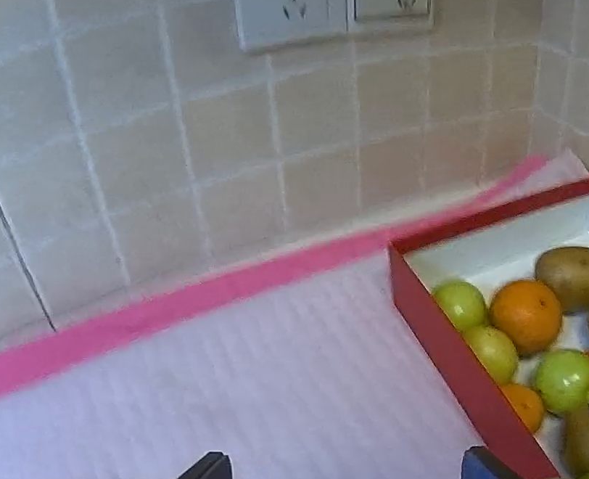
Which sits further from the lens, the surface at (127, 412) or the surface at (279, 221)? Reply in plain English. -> Comparing the surface at (127, 412) and the surface at (279, 221), the more distant object is the surface at (279, 221).
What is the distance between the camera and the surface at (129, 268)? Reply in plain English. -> The surface at (129, 268) appears at a camera distance of 452 mm.
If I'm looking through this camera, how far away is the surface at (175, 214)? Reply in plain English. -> Seen from the camera, the surface at (175, 214) lies at a depth of 449 mm.
